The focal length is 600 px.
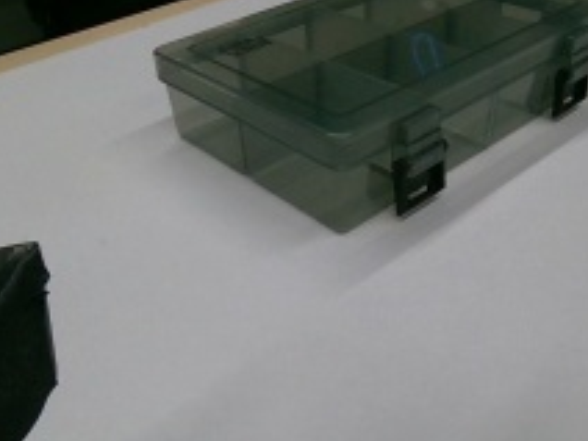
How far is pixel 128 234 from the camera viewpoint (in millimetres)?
257

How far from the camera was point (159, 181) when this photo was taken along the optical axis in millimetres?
290

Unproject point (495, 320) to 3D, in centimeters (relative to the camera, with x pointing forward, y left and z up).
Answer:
(20.1, -6.8, -3.4)

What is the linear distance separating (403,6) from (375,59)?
0.072 meters

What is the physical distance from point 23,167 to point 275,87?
0.475 ft

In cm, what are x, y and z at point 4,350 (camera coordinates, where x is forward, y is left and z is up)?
(7.8, 3.8, -1.7)

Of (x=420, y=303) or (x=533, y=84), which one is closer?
(x=420, y=303)

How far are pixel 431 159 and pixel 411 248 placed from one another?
0.037 meters

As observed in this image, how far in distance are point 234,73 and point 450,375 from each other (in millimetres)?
163

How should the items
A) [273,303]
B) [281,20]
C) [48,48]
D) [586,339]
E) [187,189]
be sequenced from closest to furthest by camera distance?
[586,339], [273,303], [187,189], [281,20], [48,48]

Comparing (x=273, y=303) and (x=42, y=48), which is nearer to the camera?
(x=273, y=303)

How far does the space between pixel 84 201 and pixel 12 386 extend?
0.695 feet

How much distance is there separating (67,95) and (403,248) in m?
0.248

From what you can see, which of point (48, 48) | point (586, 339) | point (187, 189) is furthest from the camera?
point (48, 48)

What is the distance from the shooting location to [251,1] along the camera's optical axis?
507 millimetres

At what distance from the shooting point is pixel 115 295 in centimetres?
22.5

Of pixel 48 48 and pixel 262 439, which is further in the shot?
pixel 48 48

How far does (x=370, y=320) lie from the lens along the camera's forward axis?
20.5 cm

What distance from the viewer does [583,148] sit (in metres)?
0.287

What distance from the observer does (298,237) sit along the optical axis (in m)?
0.246

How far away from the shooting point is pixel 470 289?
0.214m

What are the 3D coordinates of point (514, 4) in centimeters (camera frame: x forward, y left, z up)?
(33.5, -12.1, 11.8)

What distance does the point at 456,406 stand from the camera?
0.174 metres
